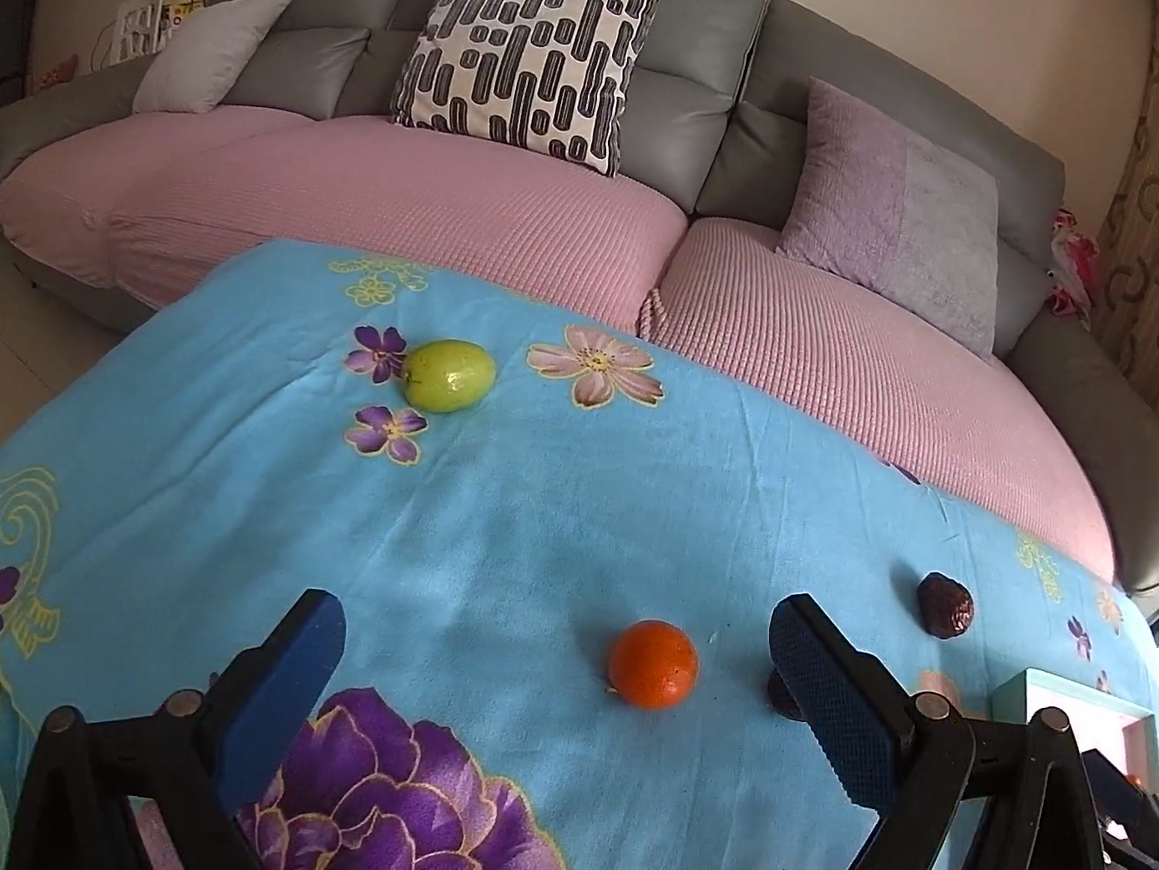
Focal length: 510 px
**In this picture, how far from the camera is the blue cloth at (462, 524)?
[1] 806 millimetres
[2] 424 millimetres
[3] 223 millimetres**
3

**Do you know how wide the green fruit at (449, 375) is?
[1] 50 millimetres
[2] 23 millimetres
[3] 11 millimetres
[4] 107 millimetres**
1

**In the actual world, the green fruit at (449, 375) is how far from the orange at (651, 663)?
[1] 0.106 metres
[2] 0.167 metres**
2

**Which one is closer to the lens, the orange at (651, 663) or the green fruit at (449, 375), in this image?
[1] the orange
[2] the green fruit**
1

